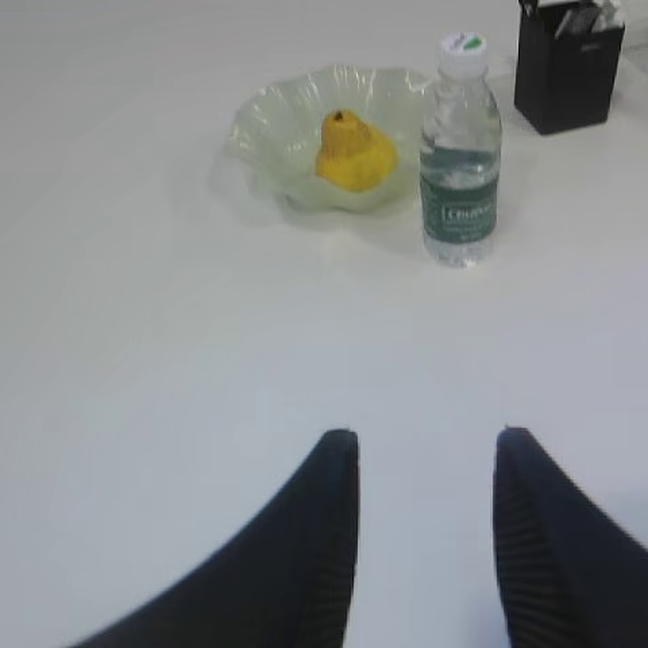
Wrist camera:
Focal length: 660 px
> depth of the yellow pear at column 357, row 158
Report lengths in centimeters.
~56.6 centimeters
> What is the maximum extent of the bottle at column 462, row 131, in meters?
~0.176 meters
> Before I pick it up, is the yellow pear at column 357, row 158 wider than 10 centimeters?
No
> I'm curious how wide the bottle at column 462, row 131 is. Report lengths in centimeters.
~5.6 centimeters
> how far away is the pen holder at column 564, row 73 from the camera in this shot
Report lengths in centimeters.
~63.0 centimeters
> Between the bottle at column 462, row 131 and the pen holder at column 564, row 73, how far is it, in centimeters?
~22.9 centimeters
